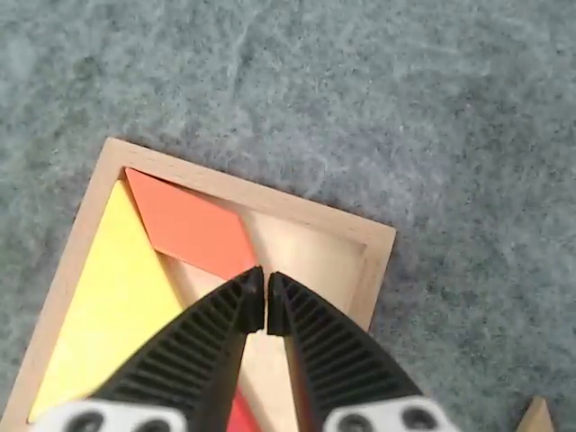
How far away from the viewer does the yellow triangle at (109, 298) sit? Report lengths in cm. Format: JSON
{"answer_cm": 15.8}
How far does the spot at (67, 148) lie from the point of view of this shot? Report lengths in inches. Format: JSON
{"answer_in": 6.9}
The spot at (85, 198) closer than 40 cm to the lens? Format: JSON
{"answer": true}
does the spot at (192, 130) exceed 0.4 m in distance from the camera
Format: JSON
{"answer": false}
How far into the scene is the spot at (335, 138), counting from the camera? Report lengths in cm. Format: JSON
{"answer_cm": 17.7}
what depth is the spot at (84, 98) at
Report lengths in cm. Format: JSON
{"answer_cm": 17.8}
